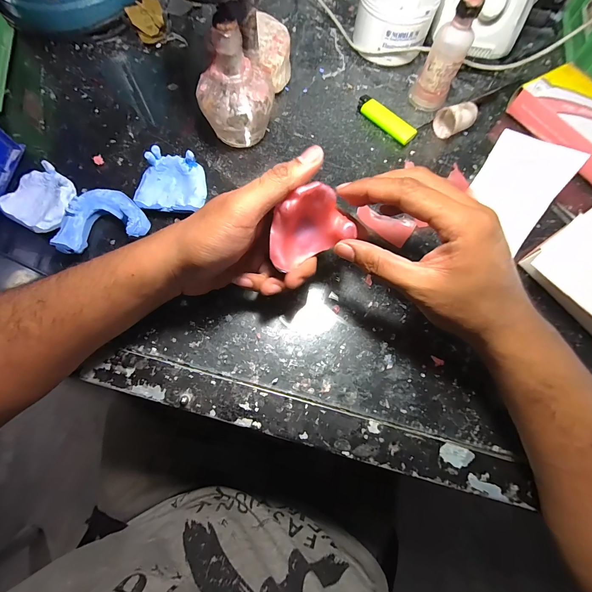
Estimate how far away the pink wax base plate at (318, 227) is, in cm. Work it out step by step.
Endpoints: (271, 263), (353, 222)
Real size ≈ 6.4 cm
Apparent size = √((353 − 271)² + (263 − 222)²) = 92 px
Focal length ≈ 290 px
Distance from the camera = focal length × real size ÷ apparent size = 290 × 6.4 ÷ 92 = 20.2 cm
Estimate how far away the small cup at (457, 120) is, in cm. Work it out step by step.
Endpoints: (432, 128), (477, 107)
Real size ≈ 5.6 cm
Apparent size = √((477 − 432)² + (128 − 107)²) = 50 px
Distance from the camera = focal length × real size ÷ apparent size = 290 × 5.6 ÷ 50 = 32.5 cm
